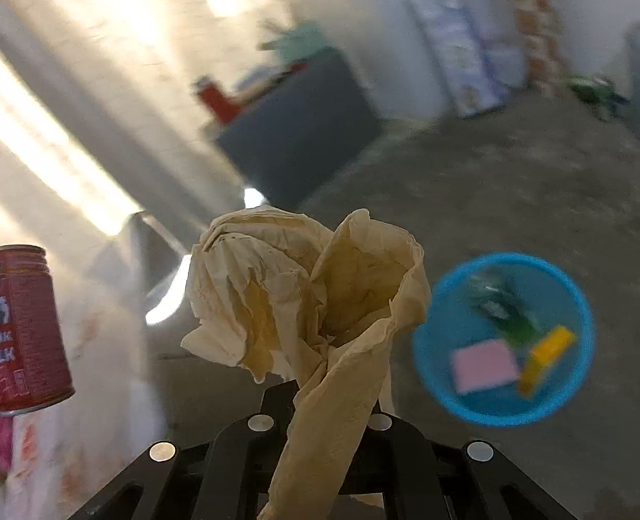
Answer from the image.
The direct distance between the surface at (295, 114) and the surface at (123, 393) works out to 97.5 cm.
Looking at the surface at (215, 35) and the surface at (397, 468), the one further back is the surface at (215, 35).
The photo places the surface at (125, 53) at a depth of 80.8 cm.
